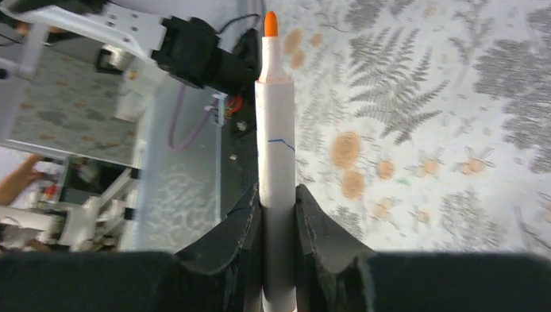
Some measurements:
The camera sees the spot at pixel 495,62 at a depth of 10 inches.
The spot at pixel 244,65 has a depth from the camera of 21 inches.
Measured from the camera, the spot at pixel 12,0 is 5 inches away.
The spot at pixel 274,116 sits 4 inches from the camera.
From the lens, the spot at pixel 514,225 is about 9 inches away.
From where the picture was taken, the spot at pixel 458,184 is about 10 inches away.
